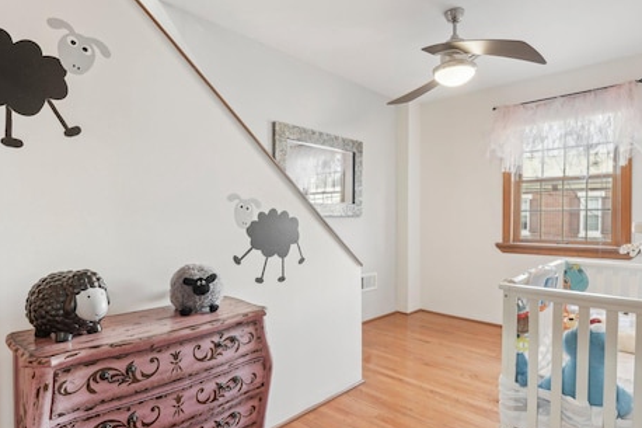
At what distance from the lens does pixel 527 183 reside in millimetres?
3539

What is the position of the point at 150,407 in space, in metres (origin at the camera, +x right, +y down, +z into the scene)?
(-0.53, 0.60, 1.15)

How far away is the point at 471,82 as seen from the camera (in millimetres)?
3638

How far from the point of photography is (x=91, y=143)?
1.36 meters

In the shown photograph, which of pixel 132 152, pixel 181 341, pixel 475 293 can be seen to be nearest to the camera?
pixel 181 341

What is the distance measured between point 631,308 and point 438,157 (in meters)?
3.11

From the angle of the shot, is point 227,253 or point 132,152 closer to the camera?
point 132,152

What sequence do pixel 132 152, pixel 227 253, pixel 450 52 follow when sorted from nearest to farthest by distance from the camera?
pixel 132 152 → pixel 227 253 → pixel 450 52

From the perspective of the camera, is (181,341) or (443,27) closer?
(181,341)

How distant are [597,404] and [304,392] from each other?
137 cm

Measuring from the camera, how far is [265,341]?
4.76ft

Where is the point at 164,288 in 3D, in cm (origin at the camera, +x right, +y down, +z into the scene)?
(-64, 31, 154)

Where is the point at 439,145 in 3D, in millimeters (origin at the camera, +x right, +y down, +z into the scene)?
(1334, -760, 4165)

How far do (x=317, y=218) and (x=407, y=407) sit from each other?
3.99 ft

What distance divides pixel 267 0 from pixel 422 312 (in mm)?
3428

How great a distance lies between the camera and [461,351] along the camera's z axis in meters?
2.98

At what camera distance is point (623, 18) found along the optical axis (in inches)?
96.1

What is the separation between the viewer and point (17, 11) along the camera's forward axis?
3.98 feet

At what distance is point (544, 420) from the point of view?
1.43 meters

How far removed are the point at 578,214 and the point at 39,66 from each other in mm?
3829

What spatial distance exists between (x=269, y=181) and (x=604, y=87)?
9.87ft

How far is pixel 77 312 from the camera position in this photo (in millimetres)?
1063

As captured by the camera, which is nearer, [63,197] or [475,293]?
[63,197]
